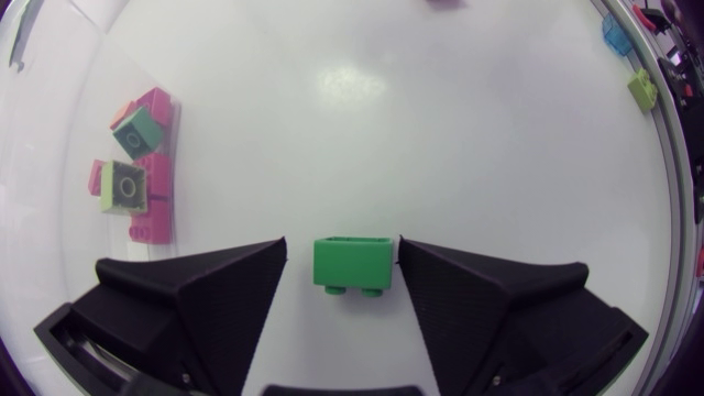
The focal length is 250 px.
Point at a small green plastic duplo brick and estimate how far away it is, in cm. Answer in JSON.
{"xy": [352, 264], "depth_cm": 9.4}
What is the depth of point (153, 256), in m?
0.154
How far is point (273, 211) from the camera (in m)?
0.139
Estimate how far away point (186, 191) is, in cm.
15.7
